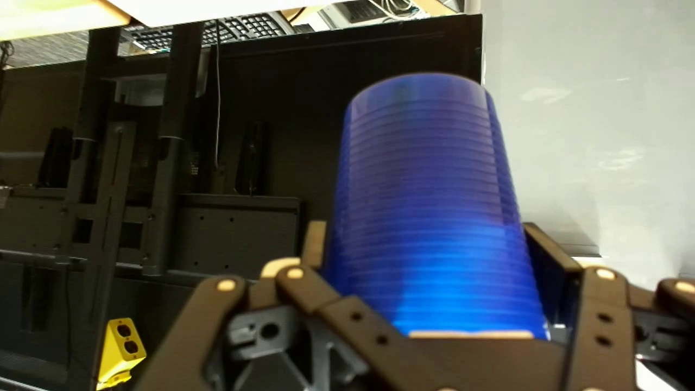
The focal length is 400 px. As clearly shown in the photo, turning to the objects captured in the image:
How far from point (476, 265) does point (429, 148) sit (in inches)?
1.67

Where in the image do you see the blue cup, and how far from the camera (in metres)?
(423,201), 0.128 metres

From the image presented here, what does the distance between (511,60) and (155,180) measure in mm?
1070

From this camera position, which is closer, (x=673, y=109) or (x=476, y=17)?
(x=476, y=17)

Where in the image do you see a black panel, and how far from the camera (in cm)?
(277, 76), 82.5 cm

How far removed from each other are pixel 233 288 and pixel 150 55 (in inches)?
36.63

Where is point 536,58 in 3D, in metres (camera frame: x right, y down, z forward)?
(0.579, -0.420, 1.222)

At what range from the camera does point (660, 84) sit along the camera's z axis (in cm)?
115.6

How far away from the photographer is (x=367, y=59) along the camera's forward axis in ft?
2.539

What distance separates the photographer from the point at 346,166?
0.498 ft

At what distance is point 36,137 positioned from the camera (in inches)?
41.60

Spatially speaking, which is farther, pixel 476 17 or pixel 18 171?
pixel 18 171

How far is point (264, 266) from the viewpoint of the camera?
741mm

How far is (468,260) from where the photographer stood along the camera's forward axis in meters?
0.119

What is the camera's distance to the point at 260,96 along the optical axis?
831 millimetres

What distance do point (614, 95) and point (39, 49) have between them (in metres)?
1.607

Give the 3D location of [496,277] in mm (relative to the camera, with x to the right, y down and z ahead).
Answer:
(44, 24, 119)

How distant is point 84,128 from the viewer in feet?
3.003

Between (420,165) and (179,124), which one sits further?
(179,124)
